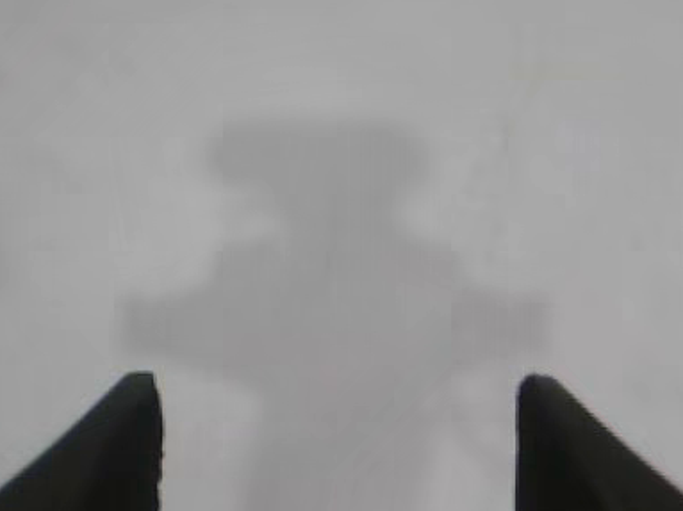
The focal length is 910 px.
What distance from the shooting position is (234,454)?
386 mm

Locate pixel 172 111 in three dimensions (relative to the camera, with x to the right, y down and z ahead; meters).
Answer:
(-0.067, -0.057, 0.359)

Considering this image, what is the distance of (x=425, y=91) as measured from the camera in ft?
1.26

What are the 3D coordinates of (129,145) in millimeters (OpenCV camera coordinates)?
(-84, -44, 358)

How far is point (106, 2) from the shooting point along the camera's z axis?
356 millimetres

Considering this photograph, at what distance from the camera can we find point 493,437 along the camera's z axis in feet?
1.28

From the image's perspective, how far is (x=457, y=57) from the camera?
1.262 feet

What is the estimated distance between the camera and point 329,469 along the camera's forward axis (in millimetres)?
389

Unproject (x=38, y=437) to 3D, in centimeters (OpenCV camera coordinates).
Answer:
(-12.4, 7.4, 38.2)

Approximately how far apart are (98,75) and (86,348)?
110 mm

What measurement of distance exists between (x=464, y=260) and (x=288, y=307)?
0.08 m

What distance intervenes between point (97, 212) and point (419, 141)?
0.14m

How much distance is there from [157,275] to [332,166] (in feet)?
0.28

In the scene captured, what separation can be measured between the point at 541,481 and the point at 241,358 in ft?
0.93

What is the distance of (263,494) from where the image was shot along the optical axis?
0.39 metres

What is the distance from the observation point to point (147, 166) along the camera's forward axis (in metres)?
0.36

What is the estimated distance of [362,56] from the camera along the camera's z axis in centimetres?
37.7

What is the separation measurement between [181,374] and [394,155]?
128mm
